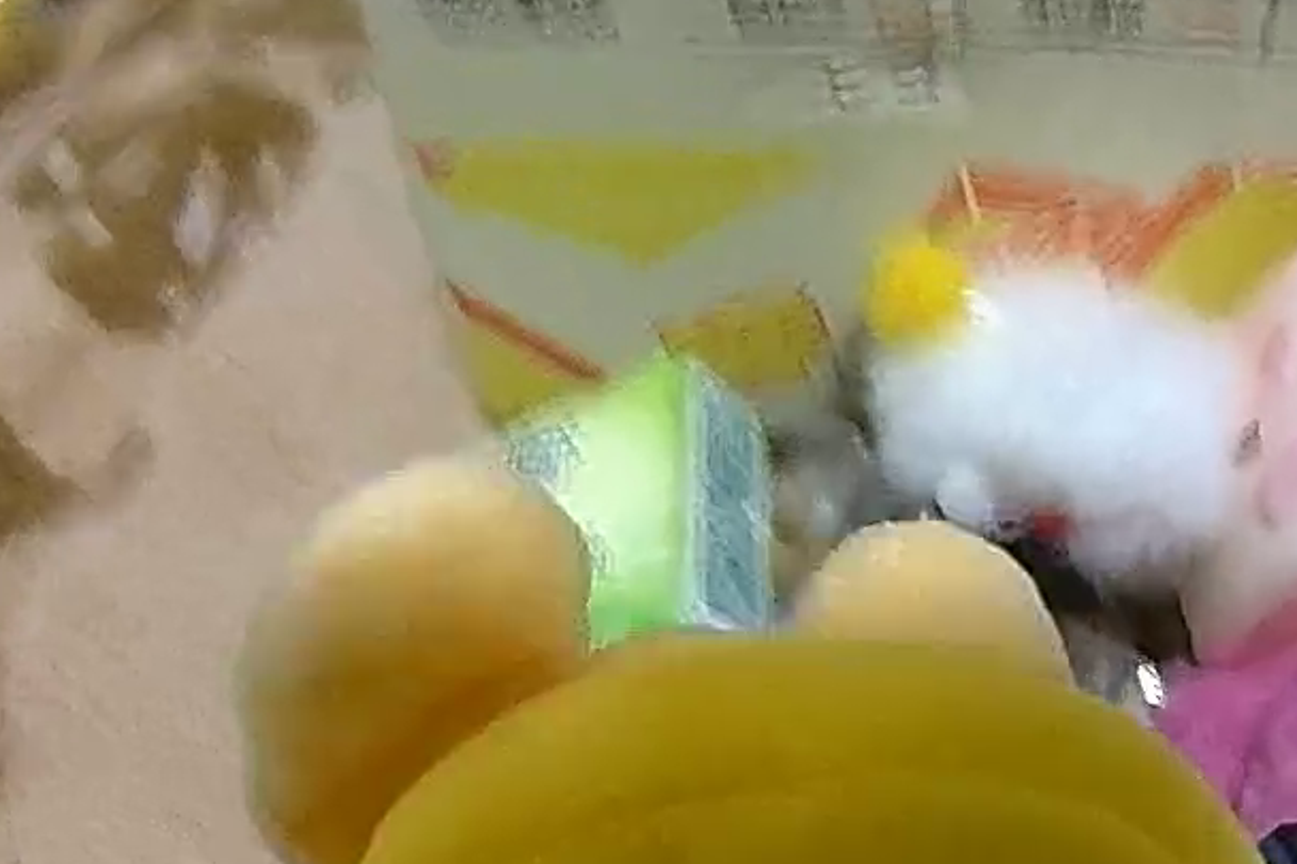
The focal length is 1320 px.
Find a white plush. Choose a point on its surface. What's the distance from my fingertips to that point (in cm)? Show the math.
Where the fingertips would meet: at (844, 839), depth ≈ 13.1 cm
White plush: at (1082, 408), depth ≈ 18.0 cm
Ahead = object depth − fingertip depth = 18.0 − 13.1 = 4.9 cm
Right of the fingertips ≈ 3.3 cm
Down from the fingertips ≈ -4.7 cm
Straight-line distance = √(ahead² + right² + down²) = √(4.9² + 3.3² + (-4.7)²) = 7.5 cm
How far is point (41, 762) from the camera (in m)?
0.208
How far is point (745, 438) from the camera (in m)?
0.200
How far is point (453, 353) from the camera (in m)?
0.259
